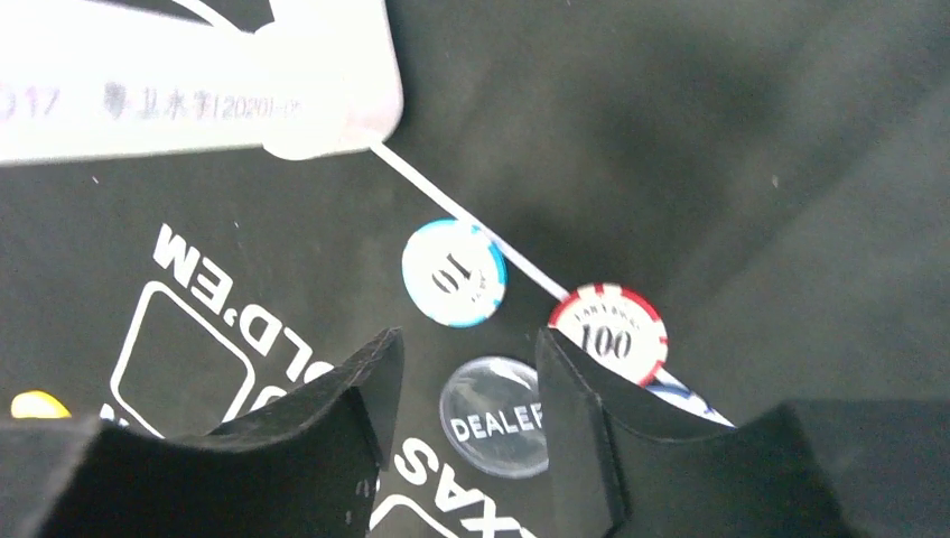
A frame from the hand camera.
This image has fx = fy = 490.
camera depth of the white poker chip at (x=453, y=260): 7.1 in.
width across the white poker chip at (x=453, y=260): 1.6 in.
